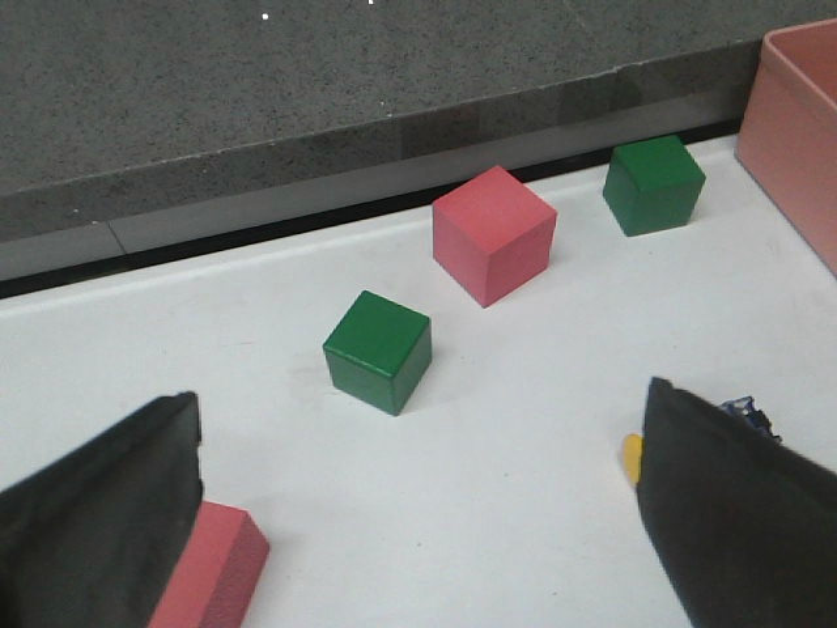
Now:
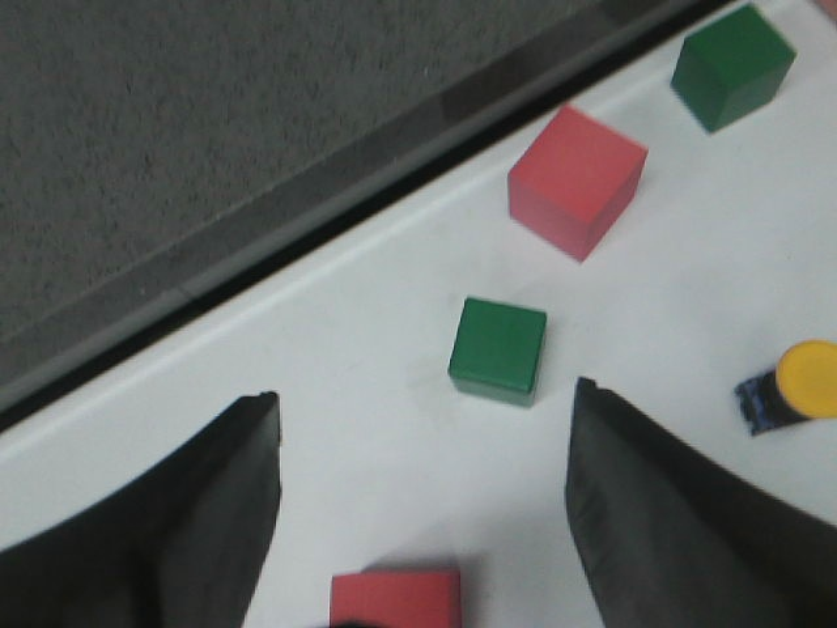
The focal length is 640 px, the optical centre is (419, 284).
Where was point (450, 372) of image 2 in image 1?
[324, 348]
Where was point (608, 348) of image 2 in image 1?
[485, 383]
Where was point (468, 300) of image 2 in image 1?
[364, 292]
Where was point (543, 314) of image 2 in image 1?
[426, 318]
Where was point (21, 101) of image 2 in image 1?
[47, 51]
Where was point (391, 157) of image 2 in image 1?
[338, 168]
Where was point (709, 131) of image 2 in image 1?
[626, 233]
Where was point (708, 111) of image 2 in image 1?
[626, 214]
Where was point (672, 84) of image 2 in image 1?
[603, 193]
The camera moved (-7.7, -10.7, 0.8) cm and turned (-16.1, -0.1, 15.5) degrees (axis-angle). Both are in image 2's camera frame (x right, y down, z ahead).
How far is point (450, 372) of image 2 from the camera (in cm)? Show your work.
In image 1: (324, 348)
Lens distortion: small
Without the rotation = (324, 348) rotated by (16.1, 0.1, -15.5) degrees = (321, 192)
Parallax in y = 192 - 372 = -180 px
Pixels from centre = 192 - 284 = -92 px
Depth = (focal length * move down - pixels from centre * move ahead) / parallax = (640 * (-10.7) - (-92) * 0.8) / (-180) = (-6848 - (-73.6)) / (-180) = -6774.4 / (-180) = 37.6 cm
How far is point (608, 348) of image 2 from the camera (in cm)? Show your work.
In image 1: (485, 383)
Lens distortion: small
Without the rotation = (485, 383) rotated by (16.1, 0.1, -15.5) degrees = (486, 183)
Parallax in y = 183 - 348 = -165 px
Pixels from centre = 183 - 284 = -101 px
Depth = (focal length * move down - pixels from centre * move ahead) / parallax = (640 * (-10.7) - (-101) * 0.8) / (-165) = (-6848 - (-80.8)) / (-165) = -6767.2 / (-165) = 41.0 cm
